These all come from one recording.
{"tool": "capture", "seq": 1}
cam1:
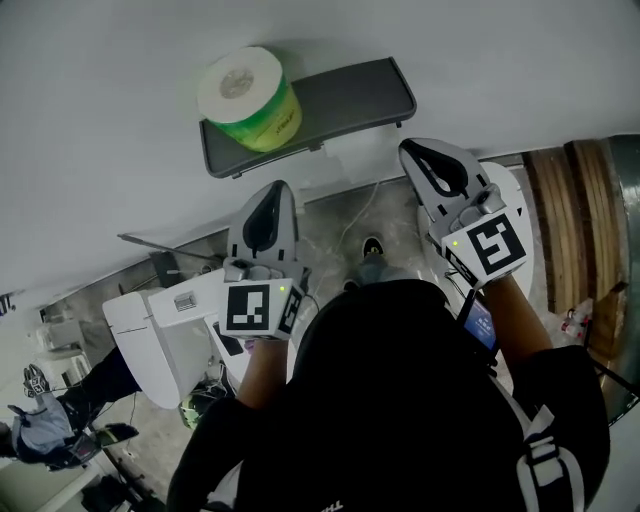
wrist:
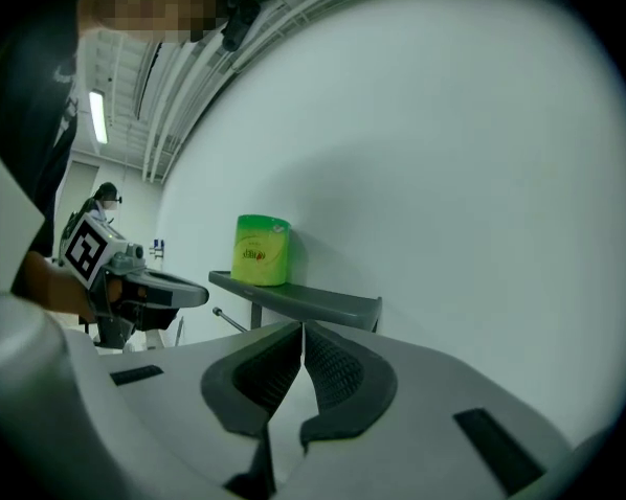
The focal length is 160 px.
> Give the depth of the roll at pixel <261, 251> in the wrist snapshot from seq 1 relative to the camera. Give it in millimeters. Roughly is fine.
Estimated at 216 millimetres.
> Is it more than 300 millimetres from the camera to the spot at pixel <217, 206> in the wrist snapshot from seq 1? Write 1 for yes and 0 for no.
1
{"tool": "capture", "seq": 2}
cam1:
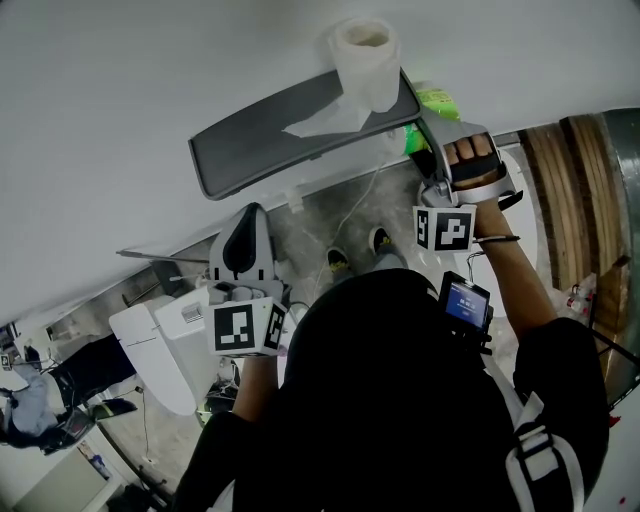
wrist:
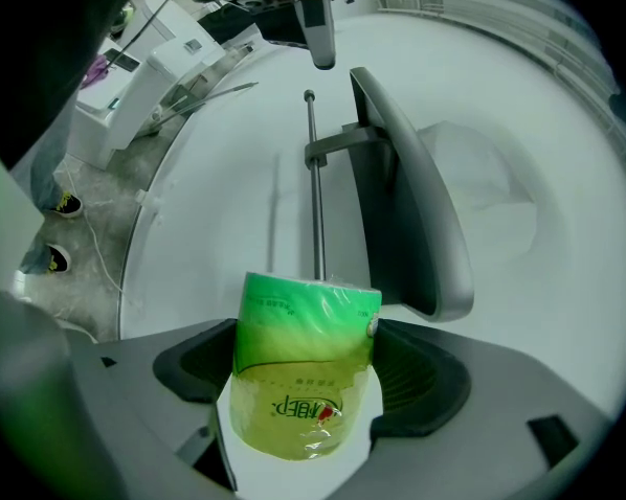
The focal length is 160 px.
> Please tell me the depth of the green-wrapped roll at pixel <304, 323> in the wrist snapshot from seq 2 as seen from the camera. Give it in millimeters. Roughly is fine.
63 millimetres, roughly.
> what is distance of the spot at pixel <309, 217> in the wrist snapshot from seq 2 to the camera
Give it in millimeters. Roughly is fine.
Roughly 217 millimetres.
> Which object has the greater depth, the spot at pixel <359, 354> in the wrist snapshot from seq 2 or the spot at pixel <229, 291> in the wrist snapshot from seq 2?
Probably the spot at pixel <229, 291> in the wrist snapshot from seq 2.
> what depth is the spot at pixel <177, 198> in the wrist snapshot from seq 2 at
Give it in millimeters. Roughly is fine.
Maybe 380 millimetres.
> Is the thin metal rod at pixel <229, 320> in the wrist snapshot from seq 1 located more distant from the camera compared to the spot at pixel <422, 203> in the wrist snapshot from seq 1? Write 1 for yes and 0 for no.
1
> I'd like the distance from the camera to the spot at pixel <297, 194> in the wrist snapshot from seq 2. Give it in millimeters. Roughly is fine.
It's roughly 233 millimetres from the lens.
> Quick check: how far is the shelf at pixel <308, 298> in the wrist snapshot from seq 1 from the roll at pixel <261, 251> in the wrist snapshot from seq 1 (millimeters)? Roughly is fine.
roughly 99 millimetres
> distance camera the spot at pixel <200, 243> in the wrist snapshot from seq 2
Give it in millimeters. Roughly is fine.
That's 281 millimetres.
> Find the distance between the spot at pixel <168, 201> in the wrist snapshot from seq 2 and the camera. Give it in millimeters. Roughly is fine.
Depth: 405 millimetres.
